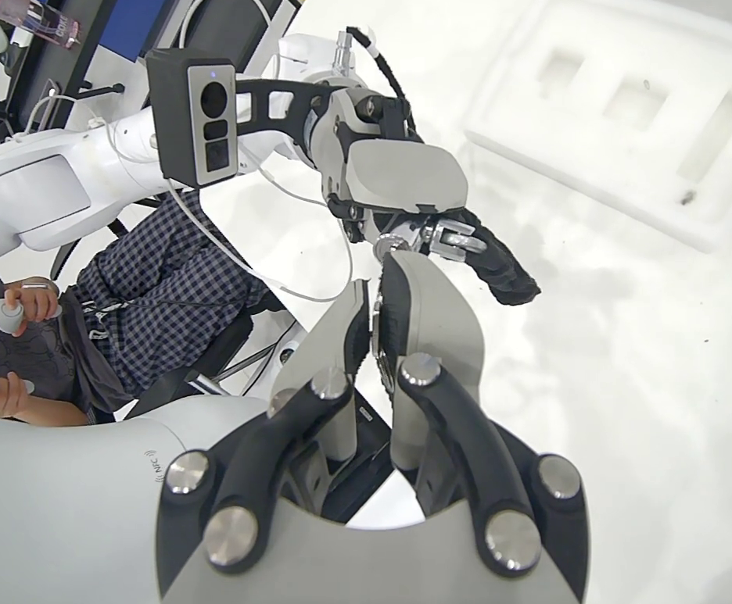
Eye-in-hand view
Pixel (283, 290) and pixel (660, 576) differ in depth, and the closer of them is pixel (660, 576).
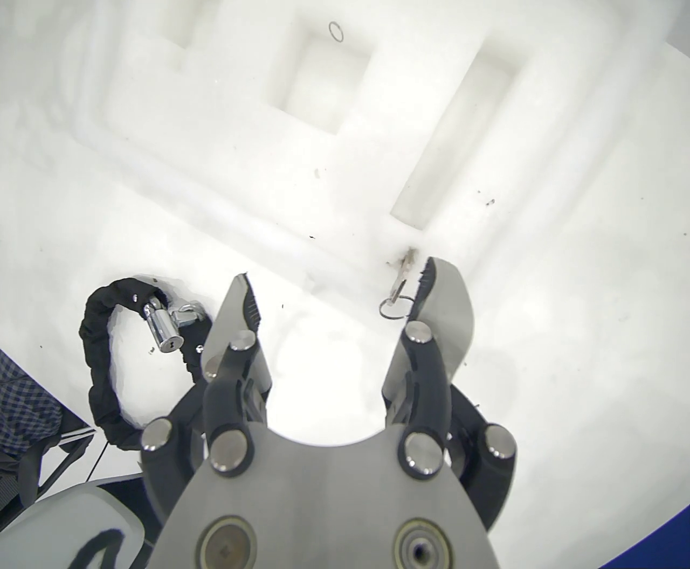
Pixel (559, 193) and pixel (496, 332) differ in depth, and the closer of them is pixel (559, 193).
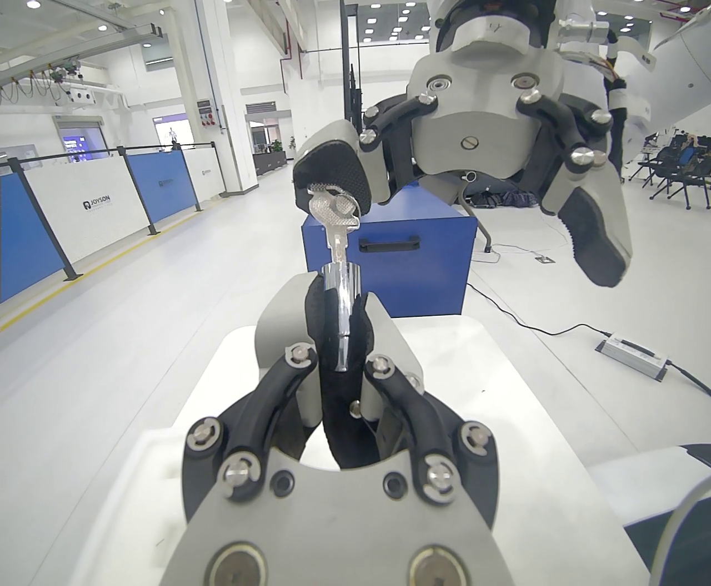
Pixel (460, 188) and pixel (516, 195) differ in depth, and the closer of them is pixel (460, 188).
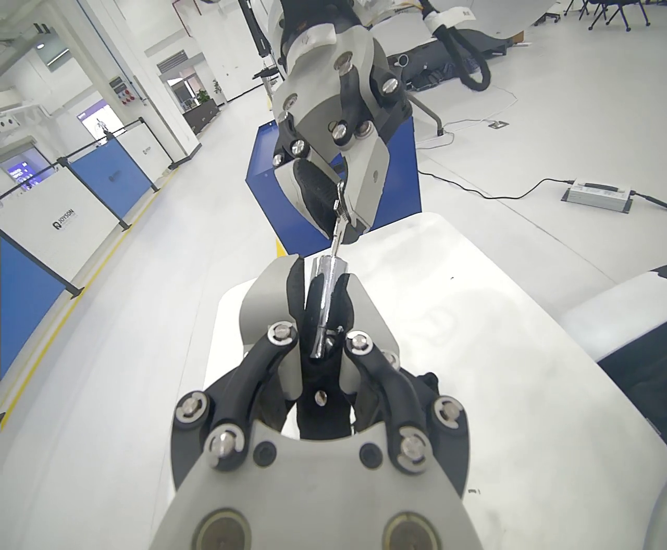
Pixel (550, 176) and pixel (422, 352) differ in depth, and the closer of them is pixel (422, 352).
